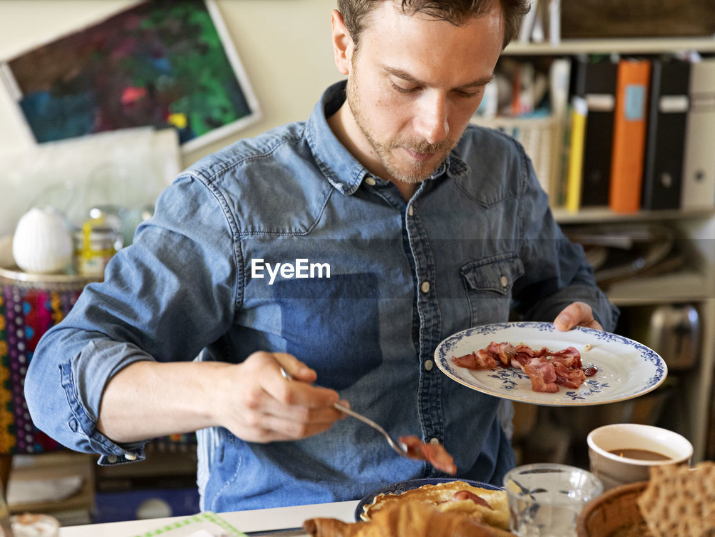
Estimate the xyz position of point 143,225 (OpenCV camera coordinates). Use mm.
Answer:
(-280, -57, 1011)

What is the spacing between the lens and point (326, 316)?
103 cm

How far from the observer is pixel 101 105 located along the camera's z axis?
6.93 ft

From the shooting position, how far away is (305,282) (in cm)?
103

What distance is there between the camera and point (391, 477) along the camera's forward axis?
1.03m

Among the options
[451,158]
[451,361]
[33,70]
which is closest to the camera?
[451,361]

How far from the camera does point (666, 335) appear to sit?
224 centimetres

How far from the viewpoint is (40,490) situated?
2.18m

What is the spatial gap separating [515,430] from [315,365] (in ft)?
4.42

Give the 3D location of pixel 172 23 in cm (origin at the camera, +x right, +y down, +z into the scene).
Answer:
(-51, -67, 213)

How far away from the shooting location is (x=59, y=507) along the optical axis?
2.15 metres

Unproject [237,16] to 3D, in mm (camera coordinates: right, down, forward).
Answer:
(-336, -704, 2170)

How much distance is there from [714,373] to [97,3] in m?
2.06

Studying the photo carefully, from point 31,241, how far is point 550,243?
3.96 ft

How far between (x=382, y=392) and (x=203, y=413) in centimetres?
33

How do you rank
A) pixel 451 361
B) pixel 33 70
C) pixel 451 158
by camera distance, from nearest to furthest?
pixel 451 361 < pixel 451 158 < pixel 33 70

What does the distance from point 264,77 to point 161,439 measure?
104 cm

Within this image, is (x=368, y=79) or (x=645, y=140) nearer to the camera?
(x=368, y=79)

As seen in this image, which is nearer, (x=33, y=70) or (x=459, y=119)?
(x=459, y=119)

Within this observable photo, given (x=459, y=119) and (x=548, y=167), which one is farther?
(x=548, y=167)

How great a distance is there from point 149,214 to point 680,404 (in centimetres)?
170

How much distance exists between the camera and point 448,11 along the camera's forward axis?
35.5 inches

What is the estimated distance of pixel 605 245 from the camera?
2.27m
